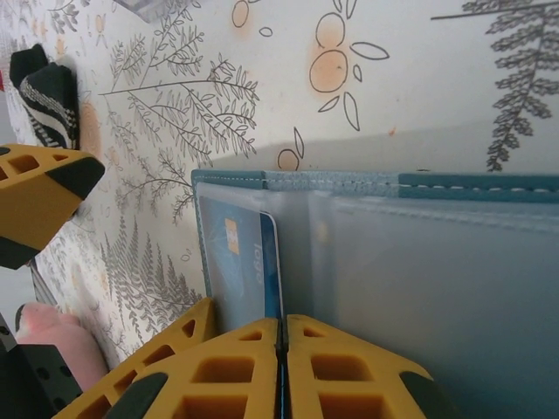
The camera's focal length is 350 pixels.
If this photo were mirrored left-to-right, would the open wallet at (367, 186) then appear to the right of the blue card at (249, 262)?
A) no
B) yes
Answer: A
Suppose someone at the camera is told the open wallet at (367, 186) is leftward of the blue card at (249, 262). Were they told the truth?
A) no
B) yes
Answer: A
